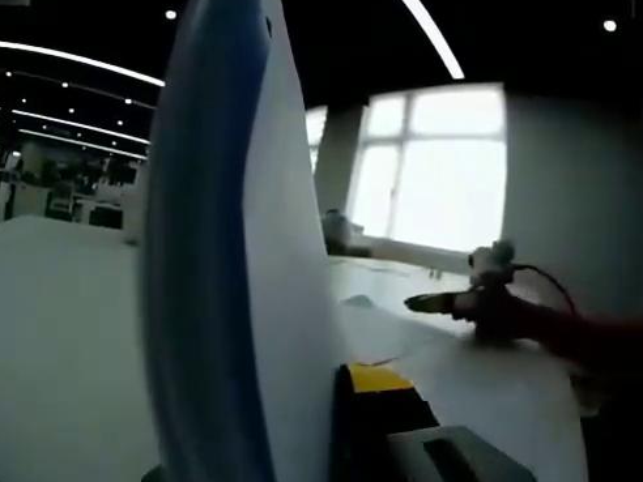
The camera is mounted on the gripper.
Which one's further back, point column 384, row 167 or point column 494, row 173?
Point column 384, row 167.
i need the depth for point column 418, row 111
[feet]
9.0 ft.
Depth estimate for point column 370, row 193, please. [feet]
10.1 ft.
